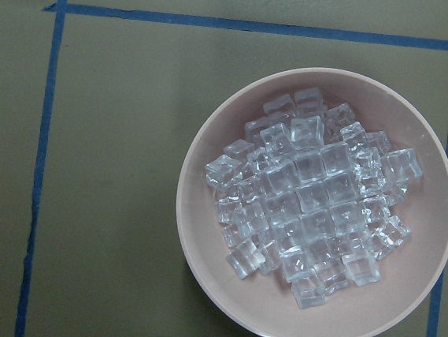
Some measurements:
From where the picture was taken, the ice @ (246, 258) is about 31 cm away.
The photo places the pink bowl @ (257, 301) at a depth of 30 cm.
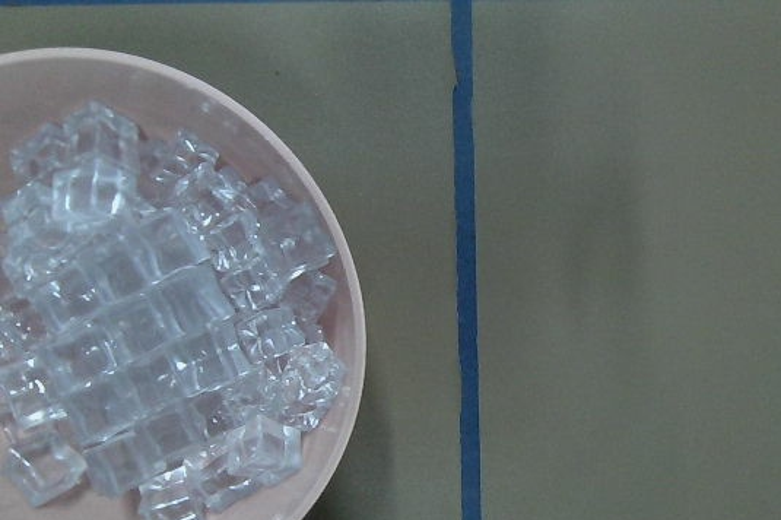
From where the picture was taken, the ice @ (44, 466) is about 29 cm away.
